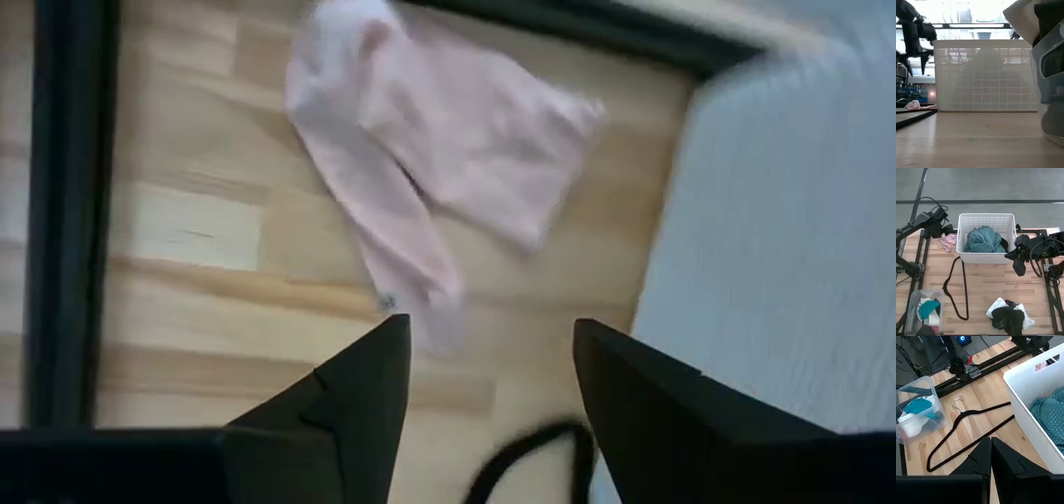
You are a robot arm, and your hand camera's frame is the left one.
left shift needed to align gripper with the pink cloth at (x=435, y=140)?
yep
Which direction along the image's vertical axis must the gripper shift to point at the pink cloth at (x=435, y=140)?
up
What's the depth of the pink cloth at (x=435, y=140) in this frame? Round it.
approximately 9 inches
